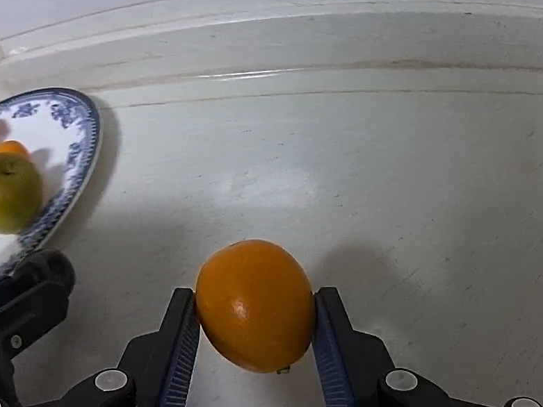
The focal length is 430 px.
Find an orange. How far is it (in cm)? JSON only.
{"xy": [254, 297], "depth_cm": 10.7}
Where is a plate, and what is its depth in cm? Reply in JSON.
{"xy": [57, 125], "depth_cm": 30.2}
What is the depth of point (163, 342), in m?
0.093
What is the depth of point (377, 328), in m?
0.164
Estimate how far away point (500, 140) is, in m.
0.221
